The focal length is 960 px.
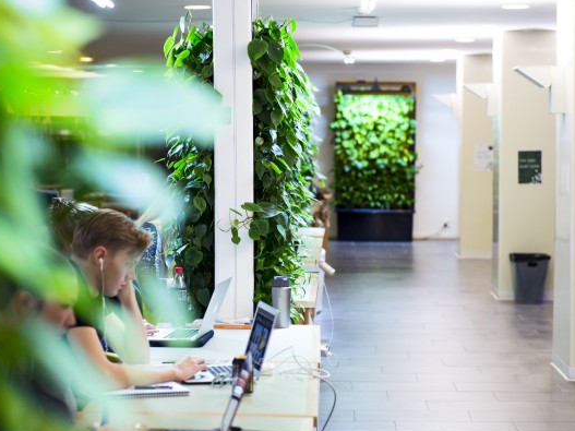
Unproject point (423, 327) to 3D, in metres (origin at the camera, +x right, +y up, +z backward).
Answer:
(1.29, -1.07, -9.09)

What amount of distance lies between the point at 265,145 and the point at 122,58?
4838 millimetres

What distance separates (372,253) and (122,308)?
1152 centimetres

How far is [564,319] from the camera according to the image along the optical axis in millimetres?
7183

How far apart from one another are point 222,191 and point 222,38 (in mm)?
830

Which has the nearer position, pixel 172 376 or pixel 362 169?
pixel 172 376

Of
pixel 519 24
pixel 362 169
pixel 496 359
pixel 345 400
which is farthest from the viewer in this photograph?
pixel 362 169

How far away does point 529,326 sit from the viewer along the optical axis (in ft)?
30.1

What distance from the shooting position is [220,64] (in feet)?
17.0

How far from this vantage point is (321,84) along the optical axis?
17.9m

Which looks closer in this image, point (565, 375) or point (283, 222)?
point (283, 222)

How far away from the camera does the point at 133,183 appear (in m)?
0.45

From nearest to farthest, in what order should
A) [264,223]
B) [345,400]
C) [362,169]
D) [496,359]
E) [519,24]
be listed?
[264,223], [345,400], [496,359], [519,24], [362,169]

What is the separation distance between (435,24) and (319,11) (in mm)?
1851

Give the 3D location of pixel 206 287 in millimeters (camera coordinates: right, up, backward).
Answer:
(-464, -414, -5491)

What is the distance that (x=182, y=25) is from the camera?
5639mm

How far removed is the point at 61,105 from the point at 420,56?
1593 centimetres

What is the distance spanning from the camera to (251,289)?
526cm

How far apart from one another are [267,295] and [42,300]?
16.4 ft

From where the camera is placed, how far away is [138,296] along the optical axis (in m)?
5.06

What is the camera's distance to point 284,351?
164 inches

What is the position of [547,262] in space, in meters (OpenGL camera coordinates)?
(2.84, -0.51, -10.48)

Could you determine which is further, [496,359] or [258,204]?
[496,359]
